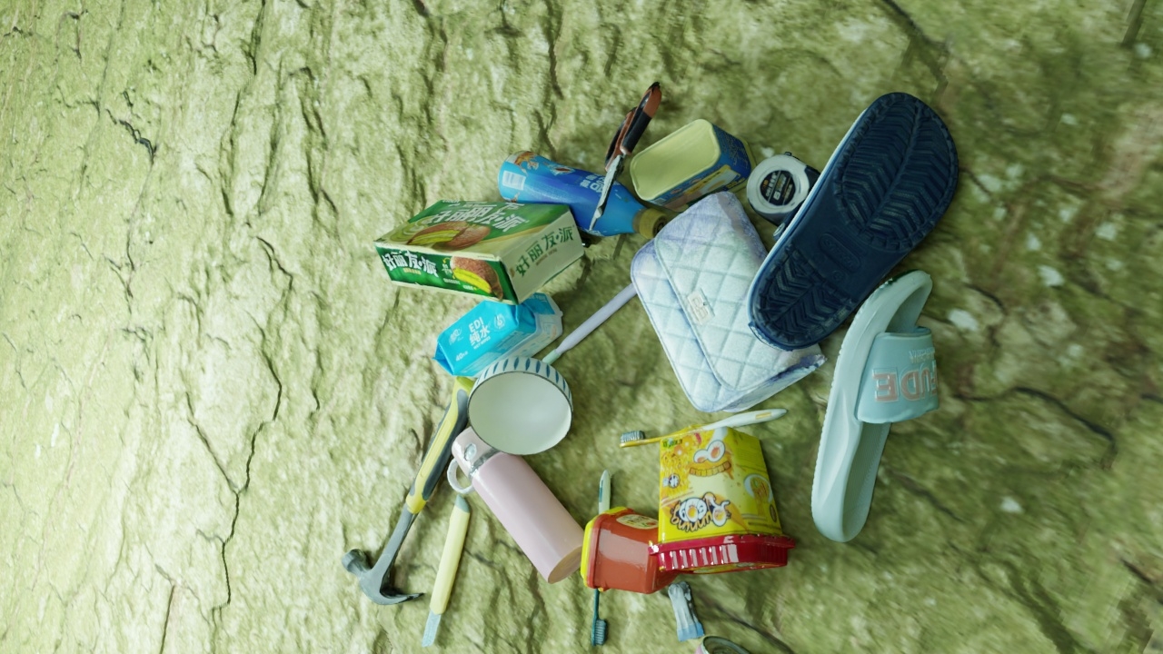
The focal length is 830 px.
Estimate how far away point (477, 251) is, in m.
0.912
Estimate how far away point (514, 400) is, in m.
0.903
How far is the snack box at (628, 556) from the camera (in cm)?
84.4
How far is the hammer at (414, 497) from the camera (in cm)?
105.2
